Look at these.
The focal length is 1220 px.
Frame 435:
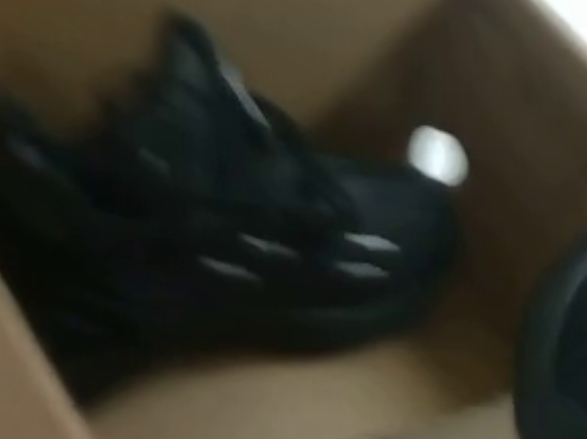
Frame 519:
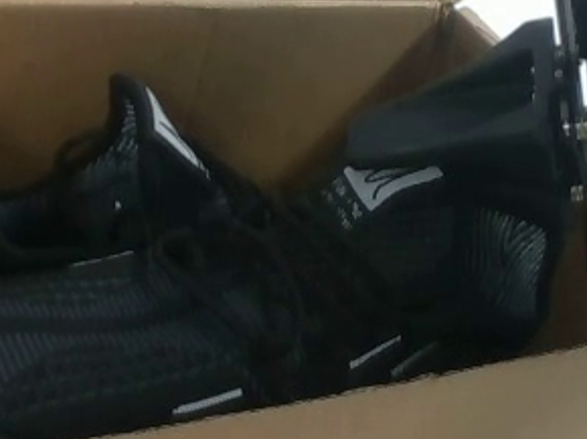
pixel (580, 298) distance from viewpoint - 52.1 centimeters.
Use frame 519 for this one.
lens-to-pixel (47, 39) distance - 49.0 centimeters.
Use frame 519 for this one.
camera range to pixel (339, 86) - 58.8 centimeters.
